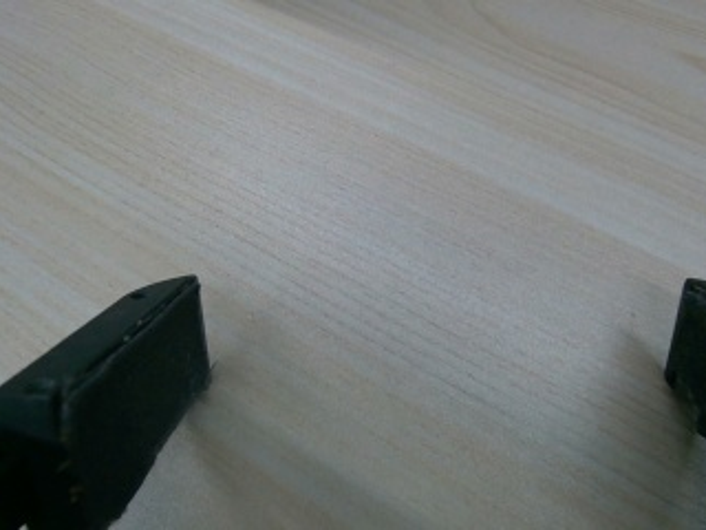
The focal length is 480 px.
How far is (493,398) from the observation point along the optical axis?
9.3 centimetres

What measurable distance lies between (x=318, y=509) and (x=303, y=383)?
0.91 inches

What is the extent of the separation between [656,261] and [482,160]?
0.047 meters

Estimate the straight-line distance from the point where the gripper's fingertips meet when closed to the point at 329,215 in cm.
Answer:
3.0

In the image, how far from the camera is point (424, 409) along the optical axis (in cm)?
9.3

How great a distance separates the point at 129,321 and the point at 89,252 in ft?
0.182

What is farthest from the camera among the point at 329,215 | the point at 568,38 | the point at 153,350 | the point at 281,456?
the point at 568,38

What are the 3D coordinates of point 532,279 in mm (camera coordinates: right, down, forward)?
(40, 3, 103)

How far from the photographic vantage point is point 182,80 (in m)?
0.140

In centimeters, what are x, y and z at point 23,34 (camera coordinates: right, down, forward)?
(-10.0, -7.1, 15.5)

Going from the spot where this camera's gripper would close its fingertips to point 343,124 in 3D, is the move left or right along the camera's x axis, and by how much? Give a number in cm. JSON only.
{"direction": "left", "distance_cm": 2.1}

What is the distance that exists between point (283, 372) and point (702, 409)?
0.250ft

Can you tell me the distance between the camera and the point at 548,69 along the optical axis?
0.434 ft

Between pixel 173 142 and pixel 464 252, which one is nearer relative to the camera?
pixel 464 252

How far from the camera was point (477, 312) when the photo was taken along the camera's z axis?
0.101m

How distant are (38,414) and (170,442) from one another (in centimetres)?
4.3

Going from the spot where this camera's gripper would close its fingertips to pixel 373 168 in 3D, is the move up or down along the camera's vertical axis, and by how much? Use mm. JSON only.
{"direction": "up", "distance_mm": 31}

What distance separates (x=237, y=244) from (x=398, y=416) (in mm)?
54

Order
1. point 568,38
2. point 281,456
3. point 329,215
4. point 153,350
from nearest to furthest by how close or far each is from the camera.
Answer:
point 153,350, point 281,456, point 329,215, point 568,38

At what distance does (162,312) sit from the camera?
0.075 m

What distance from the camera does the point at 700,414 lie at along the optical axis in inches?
3.26

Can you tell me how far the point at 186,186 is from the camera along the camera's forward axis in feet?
0.402

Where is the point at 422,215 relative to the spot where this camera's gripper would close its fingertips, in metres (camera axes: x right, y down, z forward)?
(-0.002, -0.018, 0.002)

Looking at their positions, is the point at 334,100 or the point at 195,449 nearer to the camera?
the point at 195,449

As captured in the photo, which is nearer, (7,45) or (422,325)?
(422,325)

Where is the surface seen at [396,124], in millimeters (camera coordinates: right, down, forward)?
(12, -37, 127)

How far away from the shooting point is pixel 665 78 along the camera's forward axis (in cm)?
12.8
